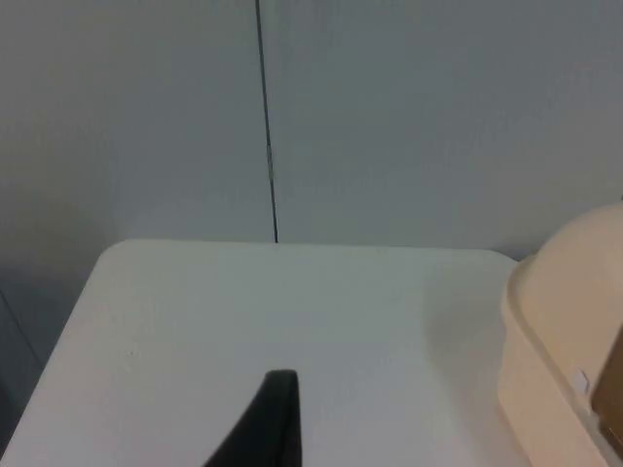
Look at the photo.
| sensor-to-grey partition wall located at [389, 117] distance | 619 mm |
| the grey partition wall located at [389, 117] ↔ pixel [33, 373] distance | 721 mm |
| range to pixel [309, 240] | 744 mm |
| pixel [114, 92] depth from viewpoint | 617 mm |
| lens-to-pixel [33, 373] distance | 970 mm |
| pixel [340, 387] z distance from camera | 583 mm |
